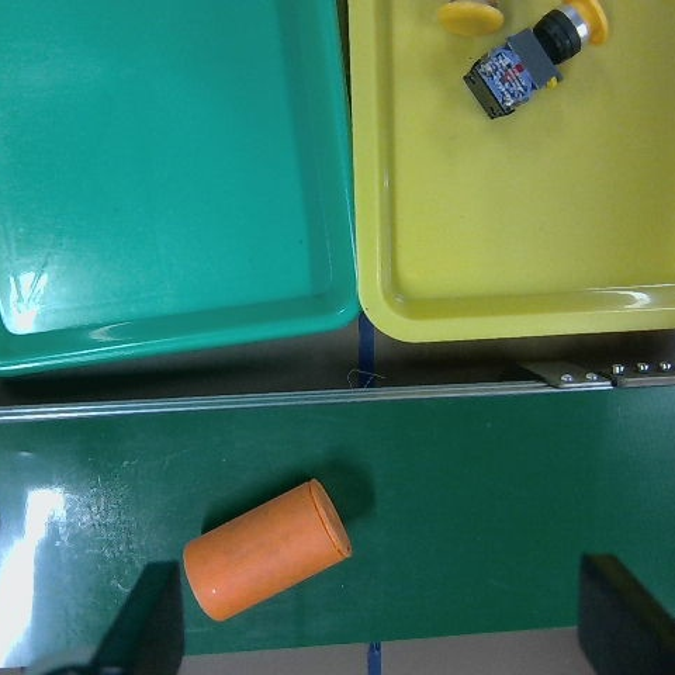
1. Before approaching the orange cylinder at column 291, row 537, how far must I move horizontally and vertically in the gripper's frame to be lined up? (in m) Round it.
left by 0.03 m, down by 0.07 m
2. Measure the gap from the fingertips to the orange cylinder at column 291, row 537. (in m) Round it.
0.20 m
